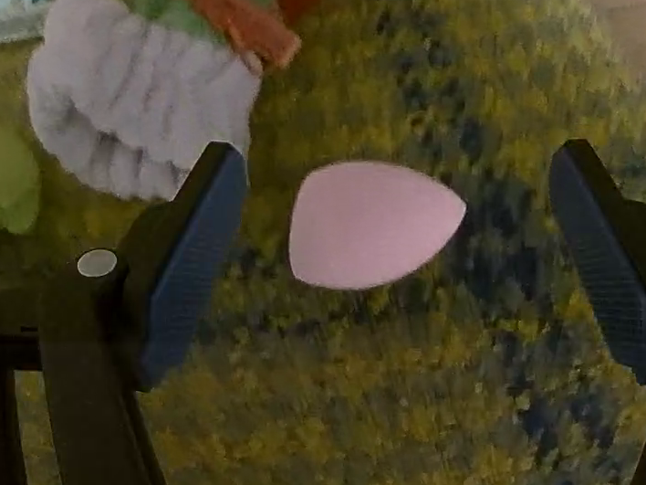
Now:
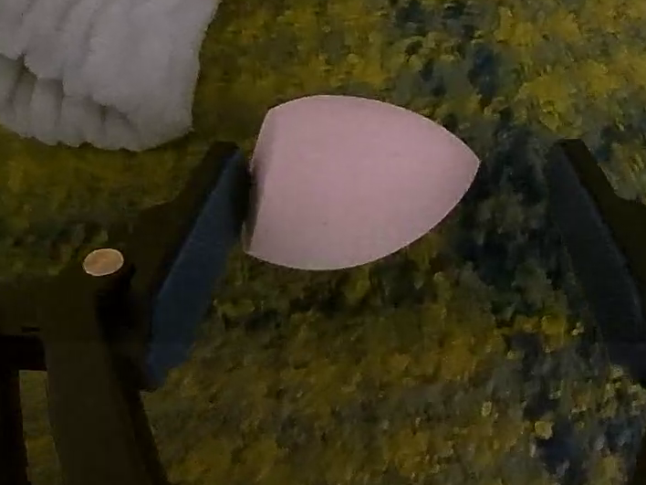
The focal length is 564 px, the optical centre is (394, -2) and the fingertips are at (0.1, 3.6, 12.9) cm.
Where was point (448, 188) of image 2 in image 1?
[444, 227]
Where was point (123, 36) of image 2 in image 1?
[193, 114]
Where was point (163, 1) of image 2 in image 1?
[221, 85]
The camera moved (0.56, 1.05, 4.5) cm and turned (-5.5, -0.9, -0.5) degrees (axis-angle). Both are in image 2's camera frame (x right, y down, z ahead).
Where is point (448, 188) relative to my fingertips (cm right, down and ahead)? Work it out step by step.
Same point in image 1: (444, 227)
Lens distortion: too large to triangulate
Estimated depth ≈ 11.2 cm
Right of the camera = (x − centre x) × depth / focal length = (448 − 394) × 11.2 / 564 = 1.1 cm
Down from the camera = (y − centre y) × depth / focal length = (188 − (-2)) × 11.2 / 564 = 3.8 cm
Offset = (right, down, depth) − fingertips = (1.1, 3.8, 11.2) − (0.1, 3.6, 12.9) = (1.0, 0.2, -1.7) cm
Between the fingers? yes
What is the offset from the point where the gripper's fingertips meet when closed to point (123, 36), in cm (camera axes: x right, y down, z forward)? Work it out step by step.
Same point in image 1: (193, 114)
Lens distortion: too large to triangulate
Estimated depth ≈ 12.6 cm
Right of the camera ≈ -6.6 cm
Down from the camera ≈ 0.9 cm
Offset = (right, down, depth) − fingertips = (-6.6, 0.9, 12.6) − (0.1, 3.6, 12.9) = (-6.7, -2.7, -0.3) cm
Between the fingers? no
